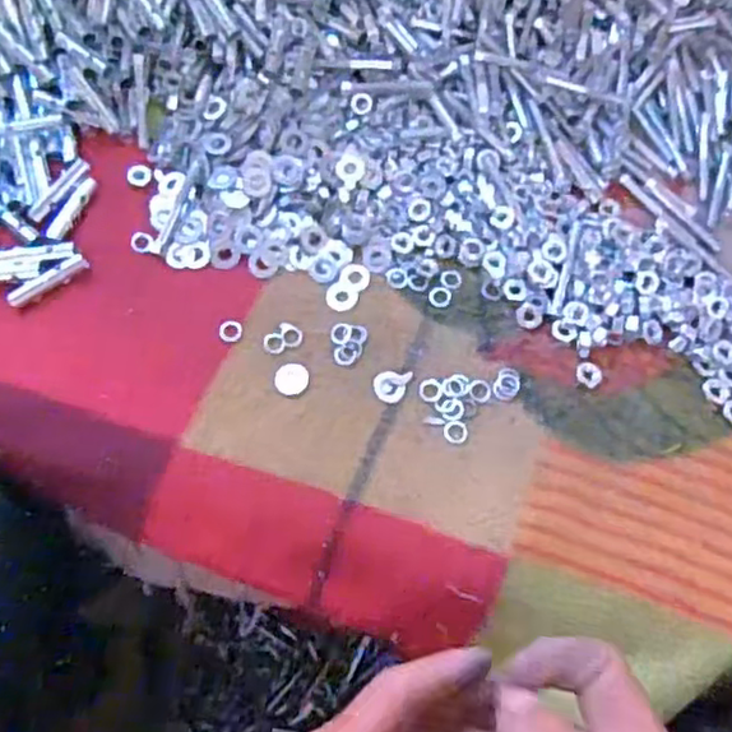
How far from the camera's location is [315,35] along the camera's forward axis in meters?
0.470

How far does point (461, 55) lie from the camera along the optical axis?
46.0cm

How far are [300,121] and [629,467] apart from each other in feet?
0.860

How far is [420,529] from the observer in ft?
1.300

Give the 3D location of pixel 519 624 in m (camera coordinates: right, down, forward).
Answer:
(0.071, 0.117, 0.387)

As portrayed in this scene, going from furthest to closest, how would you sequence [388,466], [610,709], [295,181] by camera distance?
[295,181], [388,466], [610,709]

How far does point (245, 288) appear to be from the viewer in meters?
0.440

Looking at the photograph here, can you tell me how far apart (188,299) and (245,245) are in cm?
4.4

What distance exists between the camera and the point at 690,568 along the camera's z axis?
15.55 inches

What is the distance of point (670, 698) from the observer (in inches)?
15.14

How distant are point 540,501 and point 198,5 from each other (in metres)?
0.351

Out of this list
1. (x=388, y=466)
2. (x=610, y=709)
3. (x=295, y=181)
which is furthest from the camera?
(x=295, y=181)

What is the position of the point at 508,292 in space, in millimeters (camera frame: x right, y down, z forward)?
(79, -43, 441)

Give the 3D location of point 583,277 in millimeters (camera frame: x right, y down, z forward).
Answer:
(120, -50, 433)

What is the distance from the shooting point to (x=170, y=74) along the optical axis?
47.1 centimetres

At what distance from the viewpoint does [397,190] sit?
450mm

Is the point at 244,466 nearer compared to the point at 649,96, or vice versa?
the point at 244,466

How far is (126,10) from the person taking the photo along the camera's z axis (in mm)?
465

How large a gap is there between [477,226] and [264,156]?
129 millimetres

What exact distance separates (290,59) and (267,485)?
0.824ft

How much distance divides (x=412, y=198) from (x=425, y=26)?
0.378 feet

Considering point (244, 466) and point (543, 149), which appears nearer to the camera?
point (244, 466)
